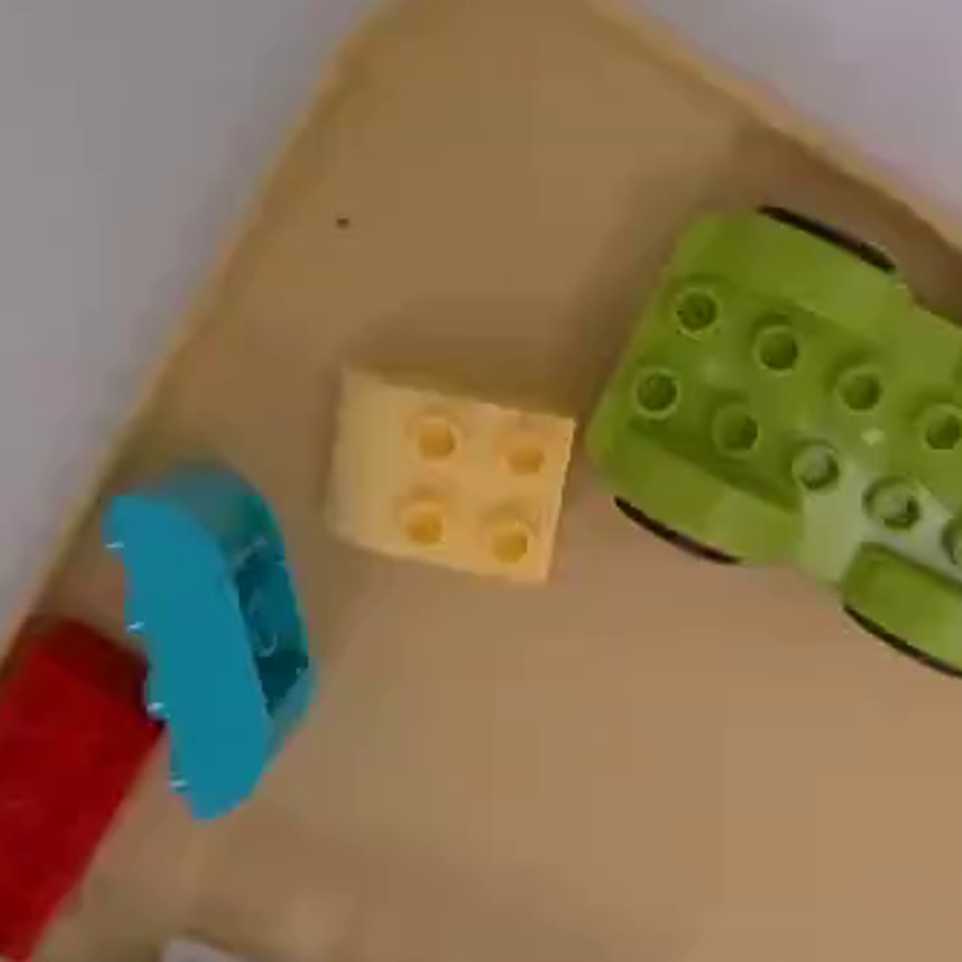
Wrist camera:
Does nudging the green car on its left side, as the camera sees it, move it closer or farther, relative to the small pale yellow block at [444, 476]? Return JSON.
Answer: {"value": "farther"}
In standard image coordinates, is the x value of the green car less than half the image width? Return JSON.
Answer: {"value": "no"}
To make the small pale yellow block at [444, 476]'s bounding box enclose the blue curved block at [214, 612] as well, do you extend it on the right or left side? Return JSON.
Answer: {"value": "left"}
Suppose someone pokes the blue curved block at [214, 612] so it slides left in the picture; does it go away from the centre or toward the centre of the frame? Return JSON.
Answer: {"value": "away from the centre"}
